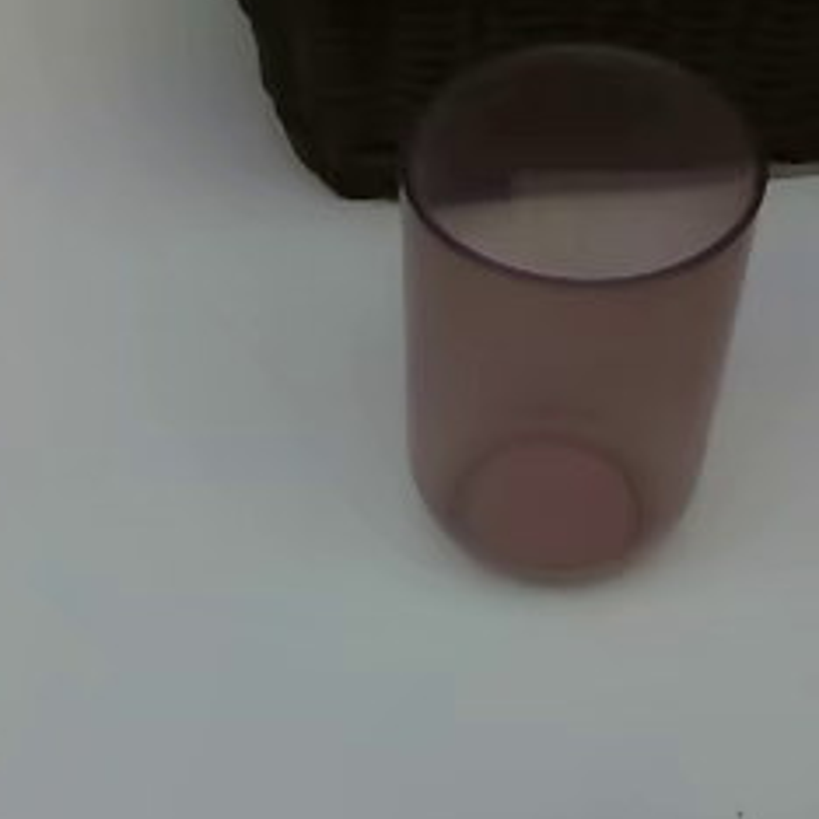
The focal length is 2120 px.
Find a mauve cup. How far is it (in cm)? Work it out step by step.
Pixel: (589, 180)
Opposite edges: (494, 566), (613, 51)
Apparent size = sqrt((613 - 494)**2 + (566 - 51)**2) = 529 px
Actual size ~ 10.4 cm
Distance from the camera = focal length * actual size / apparent size = 2120 * 10.4 / 529 = 41.7 cm
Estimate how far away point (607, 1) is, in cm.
46.6
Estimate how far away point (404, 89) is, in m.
0.489
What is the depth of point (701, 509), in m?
0.455
